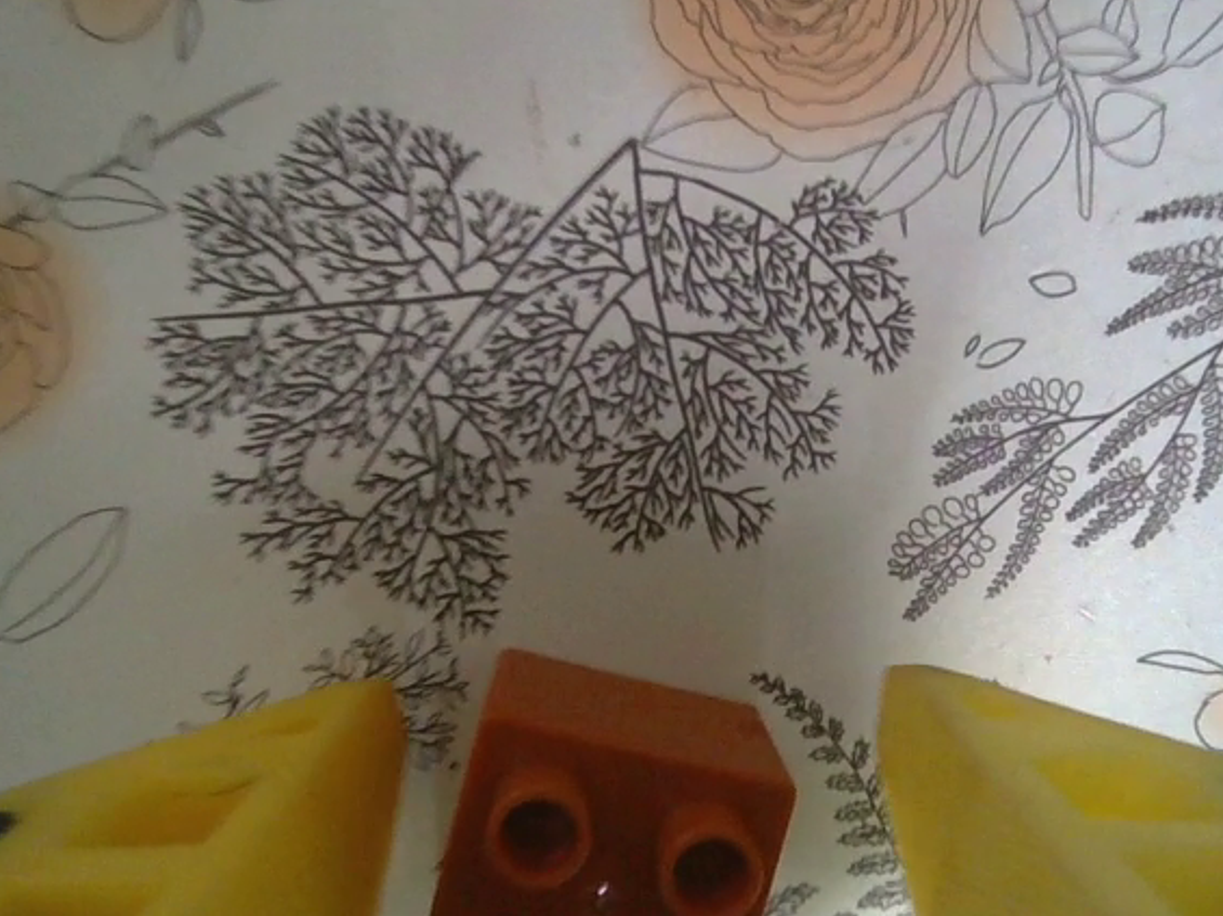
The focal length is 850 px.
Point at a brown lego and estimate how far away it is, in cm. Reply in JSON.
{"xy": [624, 800], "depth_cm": 7.9}
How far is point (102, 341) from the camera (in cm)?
9.4
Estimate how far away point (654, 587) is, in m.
0.098
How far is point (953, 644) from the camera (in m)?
0.100
